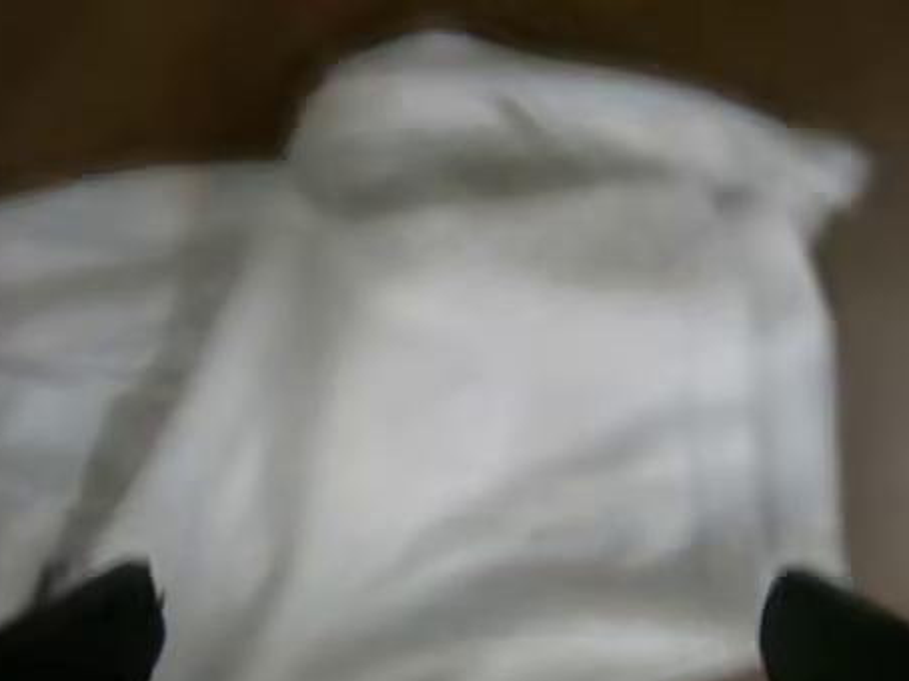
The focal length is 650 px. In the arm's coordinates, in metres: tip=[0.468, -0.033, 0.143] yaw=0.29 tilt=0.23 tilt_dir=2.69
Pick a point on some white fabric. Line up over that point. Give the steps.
White fabric: pixel (553, 421)
Where the gripper would land: (533, 345)
Error right in the image ≈ 0.008 m
Error up in the image ≈ -0.029 m
Image right, in the arm's axes = (cos(yaw), sin(yaw)) = (cos(0.29), sin(0.29)) = (0.958, 0.286)
Image up, in the arm's axes = (-sin(yaw), cos(yaw)) = (-0.286, 0.958)
Move = error right × image right + error up × image up = 0.008 × (0.958, 0.286) + (-0.029) × (-0.286, 0.958) = (0.016, -0.025) m
Target = tip + move = (0.468, -0.033) + (0.016, -0.025) = (0.484, -0.058) m
Length of the move = √(0.016² + (-0.025)²) = 0.030 m
Already lined up (within 0.02 m)? 0.030 ≥ 0.02, so no
